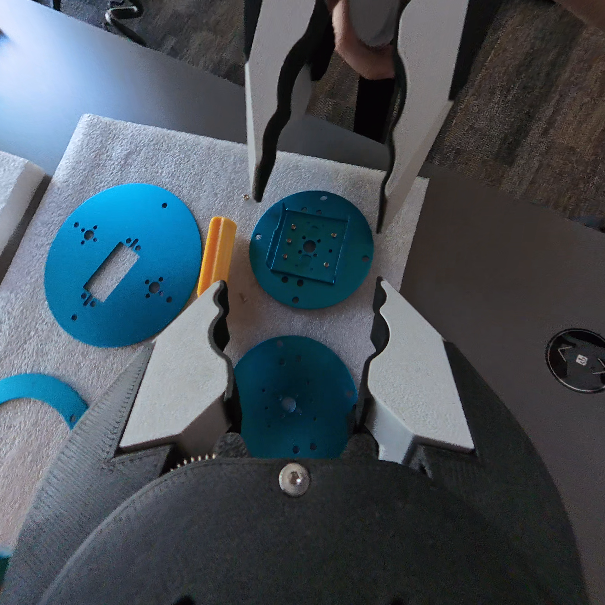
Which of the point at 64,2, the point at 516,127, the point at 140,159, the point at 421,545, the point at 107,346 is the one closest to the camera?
the point at 421,545

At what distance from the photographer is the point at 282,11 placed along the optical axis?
0.11 m

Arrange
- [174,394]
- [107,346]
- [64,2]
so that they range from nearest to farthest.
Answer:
[174,394], [107,346], [64,2]

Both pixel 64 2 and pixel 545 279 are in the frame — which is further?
pixel 64 2

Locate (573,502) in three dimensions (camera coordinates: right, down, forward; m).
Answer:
(0.139, 0.102, 0.130)

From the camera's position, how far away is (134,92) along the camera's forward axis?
8.37 inches

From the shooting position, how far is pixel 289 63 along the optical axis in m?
0.12

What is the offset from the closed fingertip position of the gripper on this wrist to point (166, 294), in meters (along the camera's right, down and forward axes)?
(-0.092, 0.009, 0.019)

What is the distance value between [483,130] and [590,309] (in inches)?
43.61

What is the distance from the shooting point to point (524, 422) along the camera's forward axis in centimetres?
13.9

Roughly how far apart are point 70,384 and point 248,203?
171 millimetres

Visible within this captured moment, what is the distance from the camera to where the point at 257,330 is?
0.533ft

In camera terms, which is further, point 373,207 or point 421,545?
point 373,207

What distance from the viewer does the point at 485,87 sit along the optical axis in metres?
0.94

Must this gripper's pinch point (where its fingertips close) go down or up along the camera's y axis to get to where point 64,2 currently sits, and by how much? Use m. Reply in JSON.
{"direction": "up", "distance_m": 1.471}

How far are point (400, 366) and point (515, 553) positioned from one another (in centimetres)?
4.3

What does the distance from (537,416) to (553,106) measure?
1.32 meters

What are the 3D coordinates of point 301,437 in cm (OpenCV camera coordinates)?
(-0.1, 7.8, 14.6)

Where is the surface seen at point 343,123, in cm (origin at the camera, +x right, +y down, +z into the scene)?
(16.0, -69.6, 98.6)

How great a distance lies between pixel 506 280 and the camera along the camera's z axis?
0.15m

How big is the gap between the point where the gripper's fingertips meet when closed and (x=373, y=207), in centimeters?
7.0

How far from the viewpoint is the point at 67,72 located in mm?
226

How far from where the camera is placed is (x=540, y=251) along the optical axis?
15.4cm

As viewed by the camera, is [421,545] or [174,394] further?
[174,394]

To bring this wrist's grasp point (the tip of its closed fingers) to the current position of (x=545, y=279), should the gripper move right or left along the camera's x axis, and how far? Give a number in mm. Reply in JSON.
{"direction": "right", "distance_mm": 145}

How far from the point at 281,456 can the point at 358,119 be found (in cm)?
74.4

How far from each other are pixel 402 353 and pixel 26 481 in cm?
24.2
